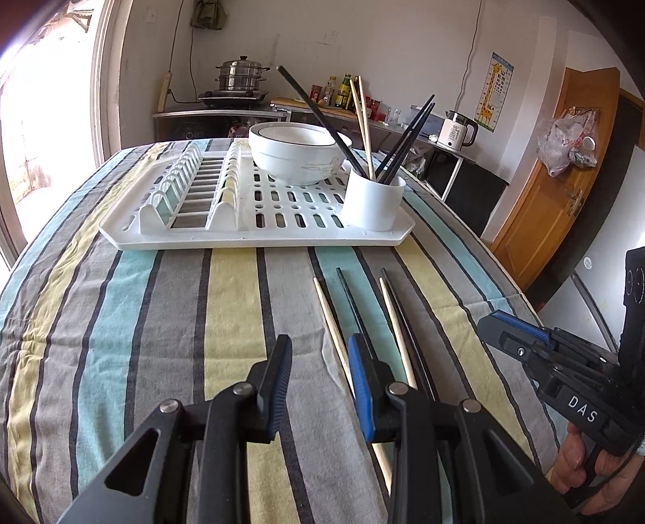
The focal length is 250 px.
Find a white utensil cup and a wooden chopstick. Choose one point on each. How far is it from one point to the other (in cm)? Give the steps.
White utensil cup: pixel (370, 206), depth ≈ 26.5 cm
Wooden chopstick: pixel (379, 450), depth ≈ 12.5 cm
Gap across the image ≈ 18.8 cm
Depth gap = 26.5 - 12.5 = 14.0 cm
Straight-line distance = sqrt(gap across the image^2 + depth gap^2) = sqrt(18.8^2 + 14.0^2) = 23.4 cm
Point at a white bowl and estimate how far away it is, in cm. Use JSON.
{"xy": [296, 153], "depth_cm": 28.2}
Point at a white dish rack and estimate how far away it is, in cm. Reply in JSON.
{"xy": [196, 199], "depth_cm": 27.8}
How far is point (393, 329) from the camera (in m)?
0.20
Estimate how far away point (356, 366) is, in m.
0.09
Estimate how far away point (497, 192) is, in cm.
152.5
